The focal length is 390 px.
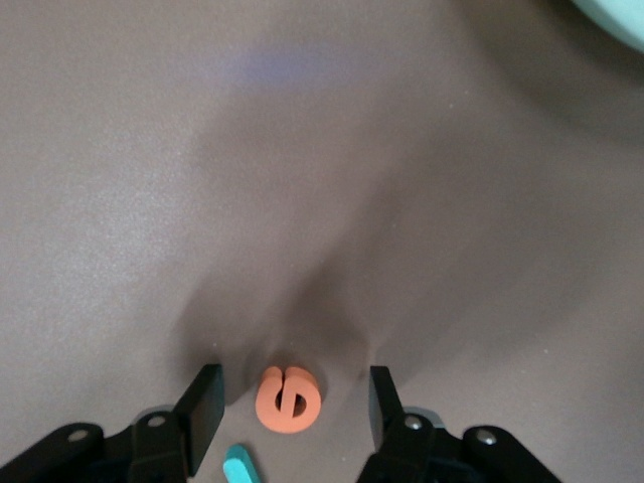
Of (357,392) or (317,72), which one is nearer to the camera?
(317,72)

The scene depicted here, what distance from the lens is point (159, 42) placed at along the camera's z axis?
0.129 metres

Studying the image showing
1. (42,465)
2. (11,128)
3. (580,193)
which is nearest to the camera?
(42,465)

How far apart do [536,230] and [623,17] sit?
0.073 meters

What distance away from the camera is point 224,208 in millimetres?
142

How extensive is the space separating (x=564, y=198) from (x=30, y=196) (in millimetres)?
198

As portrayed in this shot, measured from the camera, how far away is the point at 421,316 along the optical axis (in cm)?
15.7

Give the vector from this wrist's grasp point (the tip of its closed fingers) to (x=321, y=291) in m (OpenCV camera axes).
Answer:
(0.010, -0.041, -0.012)

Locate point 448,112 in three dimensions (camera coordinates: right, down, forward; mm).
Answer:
(45, -48, 141)

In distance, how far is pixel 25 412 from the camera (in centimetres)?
15.2

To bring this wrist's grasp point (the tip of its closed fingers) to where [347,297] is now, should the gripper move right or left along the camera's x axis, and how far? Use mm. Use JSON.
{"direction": "right", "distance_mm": 20}

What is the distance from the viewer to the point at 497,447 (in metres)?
0.100

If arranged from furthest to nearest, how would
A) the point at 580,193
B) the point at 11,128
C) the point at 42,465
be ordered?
the point at 580,193
the point at 11,128
the point at 42,465

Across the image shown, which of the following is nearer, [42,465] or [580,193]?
[42,465]

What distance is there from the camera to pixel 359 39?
5.28 inches

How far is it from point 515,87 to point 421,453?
0.415 ft

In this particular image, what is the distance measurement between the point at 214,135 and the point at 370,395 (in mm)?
112

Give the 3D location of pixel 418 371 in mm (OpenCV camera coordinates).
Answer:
(39, 54, 162)

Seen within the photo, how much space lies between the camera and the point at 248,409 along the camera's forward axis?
0.159 m

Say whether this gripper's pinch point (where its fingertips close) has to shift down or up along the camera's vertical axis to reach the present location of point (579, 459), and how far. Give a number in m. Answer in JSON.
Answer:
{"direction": "down", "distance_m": 0.040}

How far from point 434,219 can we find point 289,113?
0.220 ft

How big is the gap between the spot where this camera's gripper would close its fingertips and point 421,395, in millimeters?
52

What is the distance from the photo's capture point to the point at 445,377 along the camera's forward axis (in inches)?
6.44

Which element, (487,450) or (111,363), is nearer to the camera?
(487,450)

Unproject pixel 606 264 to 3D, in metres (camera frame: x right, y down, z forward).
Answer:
(0.116, 0.009, 0.159)

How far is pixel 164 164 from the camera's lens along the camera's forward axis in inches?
5.41

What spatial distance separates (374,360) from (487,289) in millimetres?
54
